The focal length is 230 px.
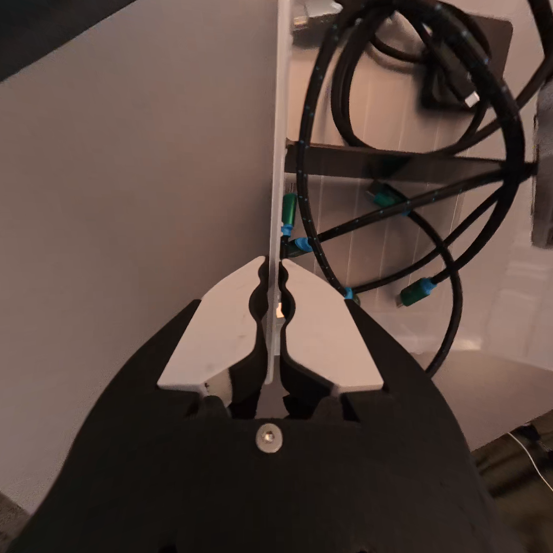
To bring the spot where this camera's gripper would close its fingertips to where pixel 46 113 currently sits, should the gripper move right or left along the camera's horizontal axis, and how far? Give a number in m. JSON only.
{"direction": "left", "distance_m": 0.173}

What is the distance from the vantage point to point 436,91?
19.4 centimetres

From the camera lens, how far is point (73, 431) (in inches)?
9.35

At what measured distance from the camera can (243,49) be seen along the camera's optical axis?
180 mm

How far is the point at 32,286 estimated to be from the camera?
0.659 feet

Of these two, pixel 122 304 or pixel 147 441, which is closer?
pixel 147 441

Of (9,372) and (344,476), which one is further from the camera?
(9,372)

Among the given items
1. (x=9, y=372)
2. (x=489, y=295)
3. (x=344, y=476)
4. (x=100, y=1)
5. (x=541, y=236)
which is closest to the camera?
(x=344, y=476)

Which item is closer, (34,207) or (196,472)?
(196,472)

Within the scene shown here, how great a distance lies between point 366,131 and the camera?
0.203 m

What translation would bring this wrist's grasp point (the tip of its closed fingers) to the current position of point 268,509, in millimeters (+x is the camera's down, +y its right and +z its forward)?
(50, -1, -103)

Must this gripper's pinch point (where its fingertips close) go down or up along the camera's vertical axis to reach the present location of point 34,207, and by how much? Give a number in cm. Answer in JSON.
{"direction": "up", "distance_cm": 4.7}

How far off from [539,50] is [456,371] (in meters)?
0.321

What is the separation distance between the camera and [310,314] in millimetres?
87

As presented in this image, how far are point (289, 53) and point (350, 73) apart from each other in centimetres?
10.7

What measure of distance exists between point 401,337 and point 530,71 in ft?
0.888

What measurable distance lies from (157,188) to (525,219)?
358 mm

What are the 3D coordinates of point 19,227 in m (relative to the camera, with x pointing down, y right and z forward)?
(-0.040, -0.211, 0.190)

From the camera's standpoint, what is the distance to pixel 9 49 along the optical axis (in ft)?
0.537

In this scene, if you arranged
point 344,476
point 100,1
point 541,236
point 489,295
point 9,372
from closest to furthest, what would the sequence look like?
1. point 344,476
2. point 541,236
3. point 100,1
4. point 9,372
5. point 489,295

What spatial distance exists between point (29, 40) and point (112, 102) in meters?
0.060

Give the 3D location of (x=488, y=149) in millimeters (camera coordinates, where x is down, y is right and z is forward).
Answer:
(-119, 197, 216)

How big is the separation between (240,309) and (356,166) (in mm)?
140

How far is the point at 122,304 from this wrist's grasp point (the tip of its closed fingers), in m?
0.162

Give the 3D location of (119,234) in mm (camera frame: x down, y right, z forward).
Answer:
(-37, -135, 200)

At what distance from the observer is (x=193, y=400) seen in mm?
61

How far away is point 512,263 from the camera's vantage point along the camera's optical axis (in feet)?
0.821
